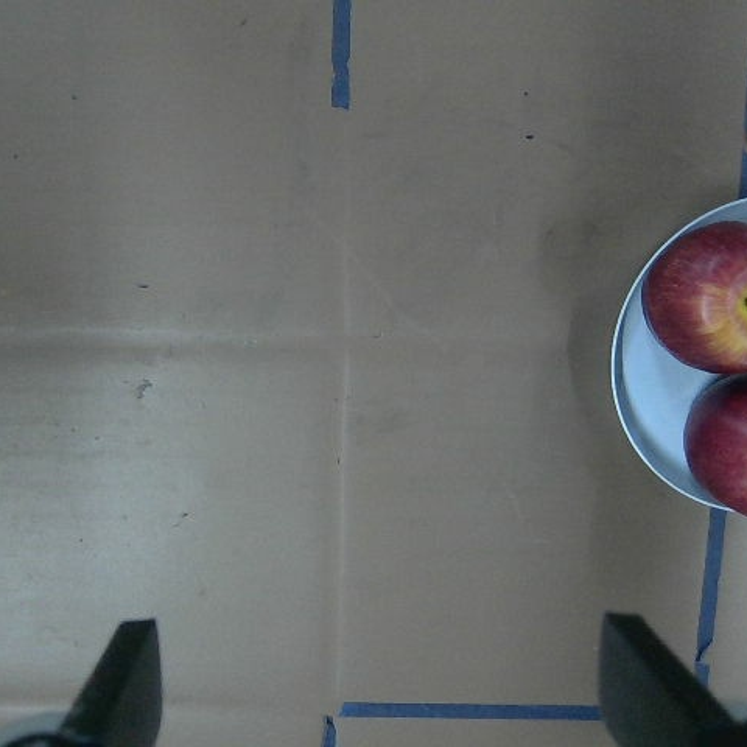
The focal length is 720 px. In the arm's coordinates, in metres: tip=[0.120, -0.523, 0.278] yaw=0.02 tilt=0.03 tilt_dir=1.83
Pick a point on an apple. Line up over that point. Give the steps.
Apple: pixel (729, 294)
Where the gripper would land: (347, 433)
Error right in the picture ~ 0.188 m
Error up in the picture ~ 0.077 m
Picture right, in the arm's axes = (cos(yaw), sin(yaw)) = (cos(0.02), sin(0.02)) = (1.000, 0.020)
Picture up, in the arm's axes = (-sin(yaw), cos(yaw)) = (-0.020, 1.000)
Move = error right * picture right + error up * picture up = 0.188 * (1.000, 0.020) + 0.077 * (-0.020, 1.000) = (0.186, 0.081) m
Goal = tip + move = (0.120, -0.523) + (0.186, 0.081) = (0.306, -0.442) m
Distance to move = sqrt(0.186**2 + 0.081**2) = 0.203 m
Lined up to begin with (within 0.02 m)? 0.203 >= 0.02, so no
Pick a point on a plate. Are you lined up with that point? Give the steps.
Plate: pixel (655, 388)
Where the gripper would land: (347, 433)
Error right in the picture ~ 0.181 m
Error up in the picture ~ 0.025 m
Picture right, in the arm's axes = (cos(yaw), sin(yaw)) = (cos(0.02), sin(0.02)) = (1.000, 0.020)
Picture up, in the arm's axes = (-sin(yaw), cos(yaw)) = (-0.020, 1.000)
Move = error right * picture right + error up * picture up = 0.181 * (1.000, 0.020) + 0.025 * (-0.020, 1.000) = (0.180, 0.029) m
Goal = tip + move = (0.120, -0.523) + (0.180, 0.029) = (0.300, -0.494) m
Distance to move = sqrt(0.180**2 + 0.029**2) = 0.182 m
Lined up (within 0.02 m)? 0.182 >= 0.02, so no
